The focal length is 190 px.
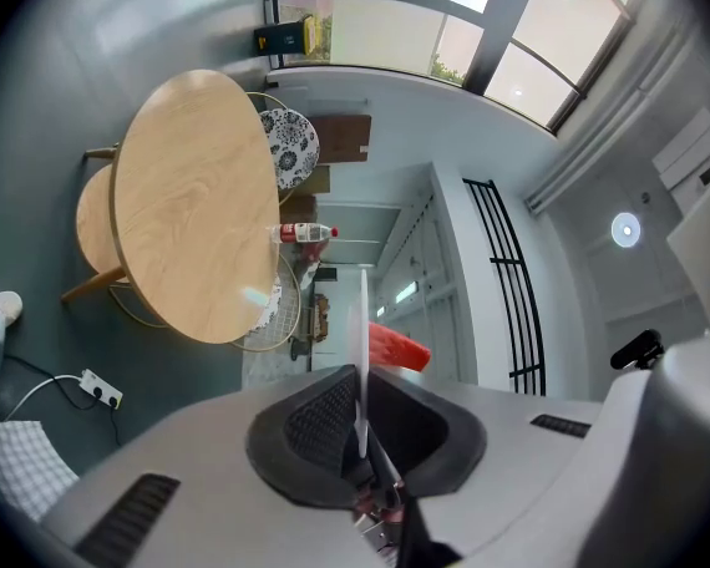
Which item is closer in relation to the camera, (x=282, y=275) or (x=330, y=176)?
(x=282, y=275)

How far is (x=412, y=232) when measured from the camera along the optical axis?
399.4 cm

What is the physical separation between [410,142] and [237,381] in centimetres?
351.4

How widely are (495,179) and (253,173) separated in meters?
3.942

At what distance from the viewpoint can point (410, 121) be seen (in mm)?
1908

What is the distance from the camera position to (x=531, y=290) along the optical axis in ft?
6.715

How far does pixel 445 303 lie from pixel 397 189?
215.0cm

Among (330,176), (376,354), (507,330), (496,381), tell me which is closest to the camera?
(376,354)

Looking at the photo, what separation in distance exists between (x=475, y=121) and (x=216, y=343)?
130.65 inches

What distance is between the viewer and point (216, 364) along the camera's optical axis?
116.4 centimetres

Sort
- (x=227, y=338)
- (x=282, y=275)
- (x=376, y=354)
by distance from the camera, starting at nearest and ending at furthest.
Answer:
1. (x=376, y=354)
2. (x=227, y=338)
3. (x=282, y=275)

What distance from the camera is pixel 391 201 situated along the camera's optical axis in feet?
11.279

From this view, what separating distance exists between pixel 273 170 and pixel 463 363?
2.688 meters

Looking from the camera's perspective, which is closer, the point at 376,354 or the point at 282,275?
the point at 376,354

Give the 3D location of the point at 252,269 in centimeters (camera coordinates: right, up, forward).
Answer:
(-26.7, 3.5, 45.6)

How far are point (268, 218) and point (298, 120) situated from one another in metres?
0.567

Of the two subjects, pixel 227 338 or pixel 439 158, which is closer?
pixel 227 338

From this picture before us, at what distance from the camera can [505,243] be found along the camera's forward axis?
2.328m

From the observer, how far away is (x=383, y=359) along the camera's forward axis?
0.453 ft

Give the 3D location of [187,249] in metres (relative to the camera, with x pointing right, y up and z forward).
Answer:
(-0.253, 0.049, 0.228)

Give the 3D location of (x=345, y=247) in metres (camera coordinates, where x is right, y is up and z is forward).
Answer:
(-0.264, 1.021, 5.143)

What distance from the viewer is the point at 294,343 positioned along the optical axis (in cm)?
452.4

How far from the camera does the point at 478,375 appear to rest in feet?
5.243
